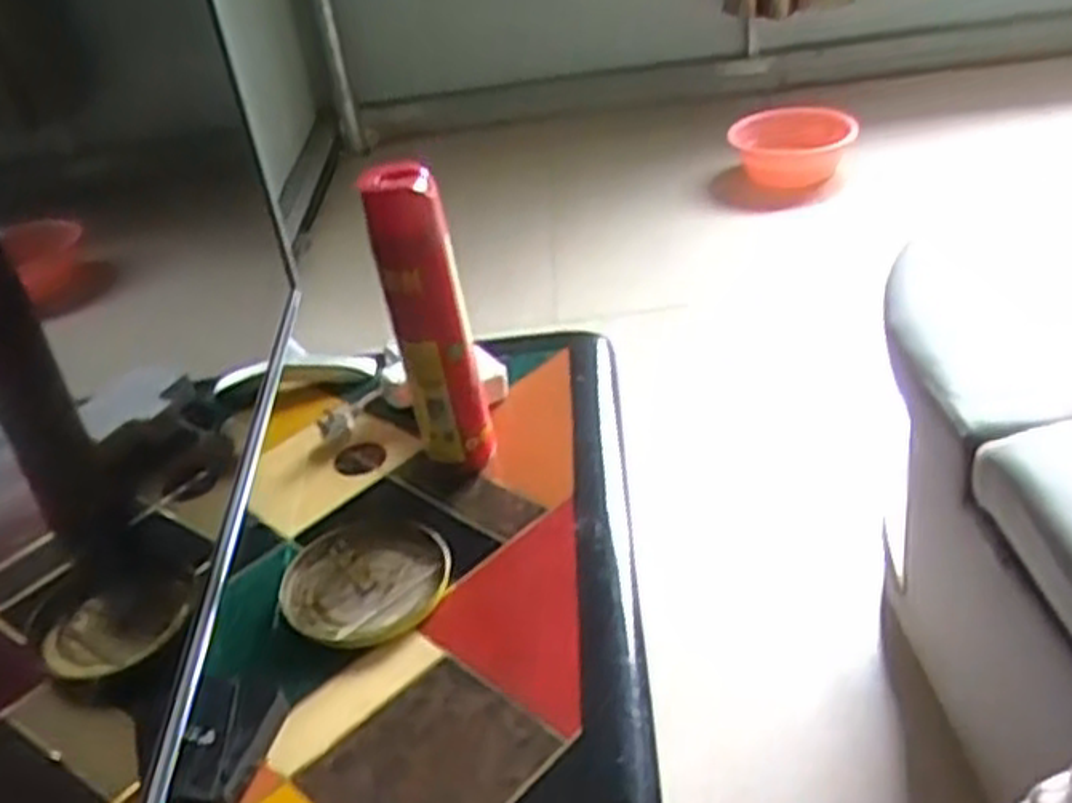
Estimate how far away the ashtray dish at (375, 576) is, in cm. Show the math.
Edge pixels: (279, 585), (448, 585)
Real size ≈ 13.8 cm
Apparent size = 448 - 279 = 169 px
Focal length ≈ 1060 px
Depth = focal length × real size / apparent size = 1060 × 13.8 / 169 = 86.6 cm
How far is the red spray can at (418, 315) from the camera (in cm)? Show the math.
Edge pixels: (391, 161), (468, 469)
Real size ≈ 27.4 cm
Apparent size = √((468 - 391)² + (469 - 161)²) = 317 px
Depth = focal length × real size / apparent size = 1060 × 27.4 / 317 = 91.6 cm
